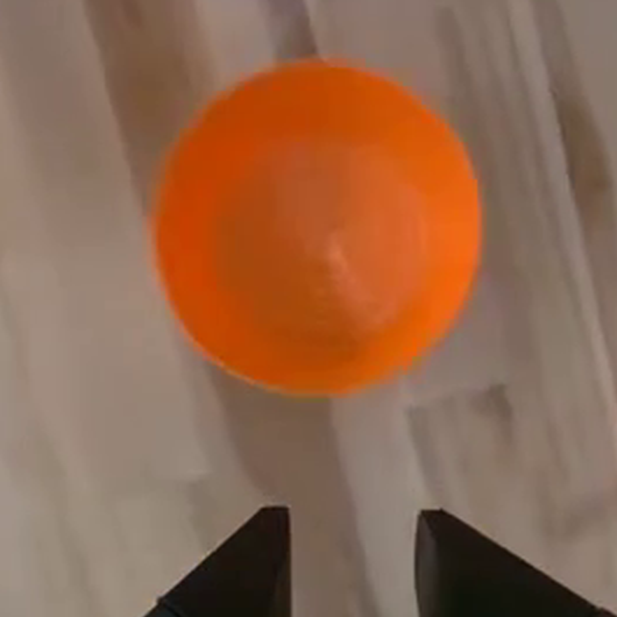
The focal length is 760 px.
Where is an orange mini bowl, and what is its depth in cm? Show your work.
Pixel: (320, 206)
Endpoints: (265, 385), (369, 74)
Size in the image = √((369 − 265)² + (385 − 74)²) = 328 px
Physical size ≈ 12.2 cm
Depth = focal length × physical size / size in the image = 760 × 12.2 / 328 = 28.3 cm
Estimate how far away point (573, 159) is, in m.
0.310
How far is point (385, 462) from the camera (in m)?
0.326
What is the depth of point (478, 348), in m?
0.319
